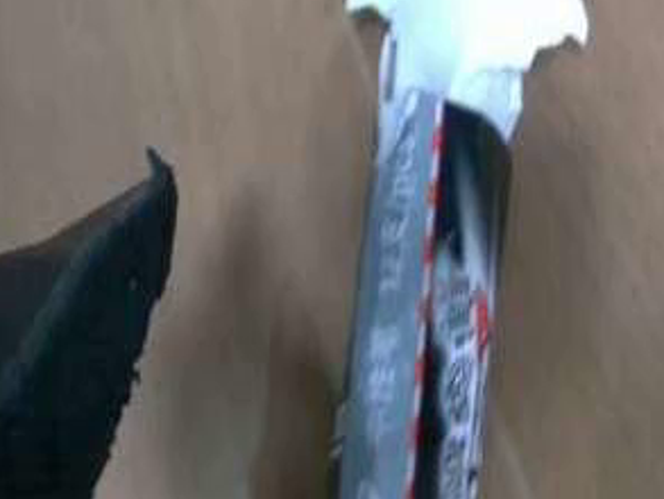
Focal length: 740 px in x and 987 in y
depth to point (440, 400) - 13.6 centimetres
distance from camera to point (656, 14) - 17.3 centimetres
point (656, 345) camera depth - 15.8 centimetres
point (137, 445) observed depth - 17.1 centimetres
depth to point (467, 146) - 14.4 centimetres
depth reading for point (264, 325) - 17.2 centimetres
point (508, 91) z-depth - 15.6 centimetres
